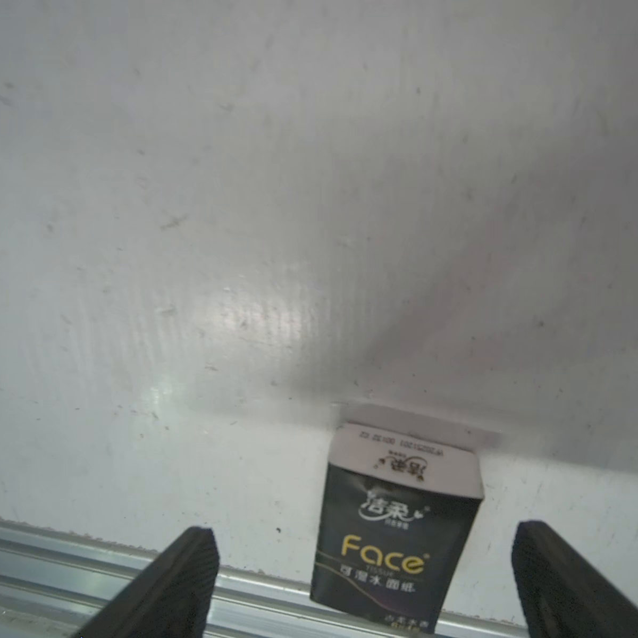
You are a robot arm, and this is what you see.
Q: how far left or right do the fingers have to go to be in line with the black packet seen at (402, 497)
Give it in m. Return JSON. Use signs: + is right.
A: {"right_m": 0.015}
